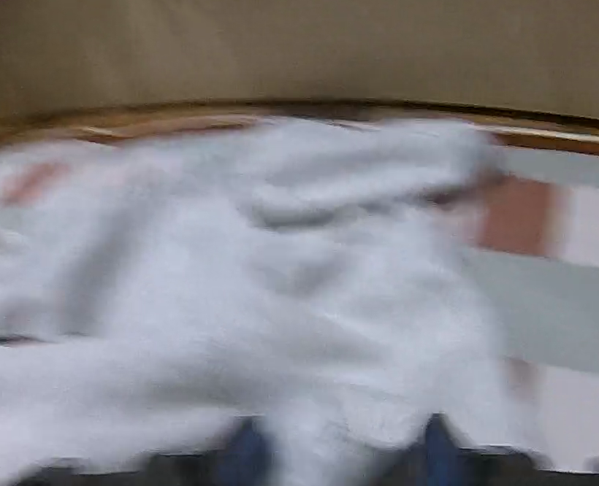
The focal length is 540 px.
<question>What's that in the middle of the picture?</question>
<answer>A crumpled piece of white cloth, possibly a garment.</answer>
<question>Who's closer to the camera, the point at pixel x=383, y=26 or the spot at x=559, y=43?</question>
<answer>The spot at x=559, y=43</answer>
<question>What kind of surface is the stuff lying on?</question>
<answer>A patterned fabric surface, possibly a bed</answer>
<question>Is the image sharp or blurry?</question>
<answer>It's blurry, looks like motion blur across the frame.</answer>
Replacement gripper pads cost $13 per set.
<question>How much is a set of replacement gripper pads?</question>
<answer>$13 per set</answer>
